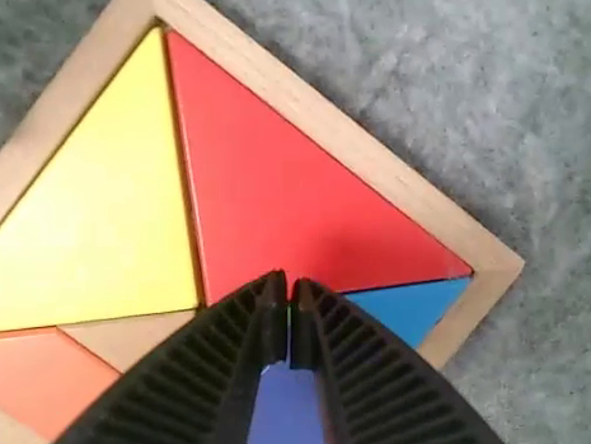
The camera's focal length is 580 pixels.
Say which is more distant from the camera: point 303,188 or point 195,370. I'd go with point 303,188.
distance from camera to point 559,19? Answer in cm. Around 14.9 cm.
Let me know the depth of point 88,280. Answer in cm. About 14.9 cm from the camera.
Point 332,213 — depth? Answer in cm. It's roughly 14.9 cm from the lens.
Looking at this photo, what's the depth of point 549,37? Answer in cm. About 15.0 cm.
